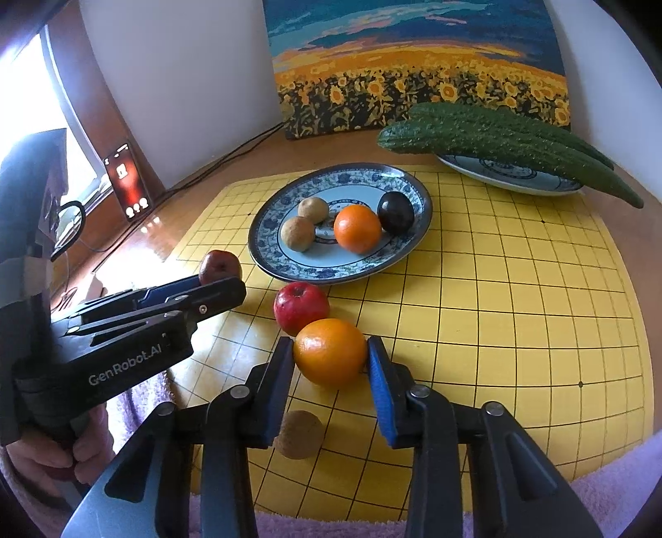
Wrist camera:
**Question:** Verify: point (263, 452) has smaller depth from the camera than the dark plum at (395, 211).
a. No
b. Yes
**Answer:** b

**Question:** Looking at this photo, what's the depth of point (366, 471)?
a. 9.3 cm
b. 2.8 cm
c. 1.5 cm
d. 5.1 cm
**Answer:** a

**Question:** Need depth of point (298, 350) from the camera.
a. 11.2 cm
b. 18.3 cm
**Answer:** a

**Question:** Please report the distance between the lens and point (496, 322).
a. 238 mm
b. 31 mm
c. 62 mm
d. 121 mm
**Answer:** d

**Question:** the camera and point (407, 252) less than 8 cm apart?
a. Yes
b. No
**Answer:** b

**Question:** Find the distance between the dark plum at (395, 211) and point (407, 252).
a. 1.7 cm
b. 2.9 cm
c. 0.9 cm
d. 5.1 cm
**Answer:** b

